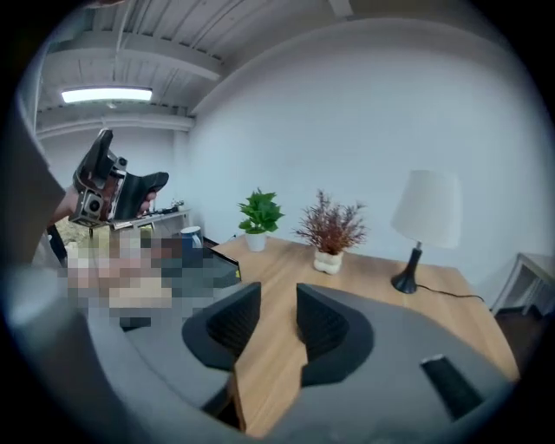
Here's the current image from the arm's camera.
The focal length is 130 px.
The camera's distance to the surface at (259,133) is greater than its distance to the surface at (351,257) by 0.7m.
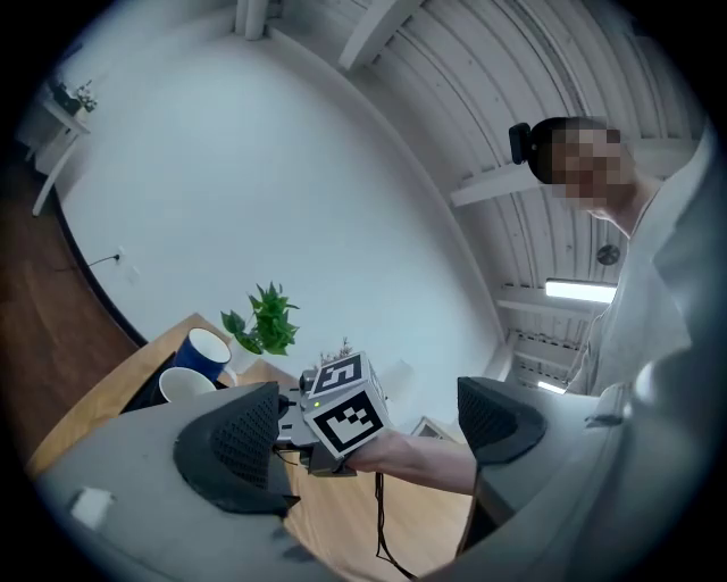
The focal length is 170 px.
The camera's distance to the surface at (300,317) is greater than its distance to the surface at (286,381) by 0.5m.
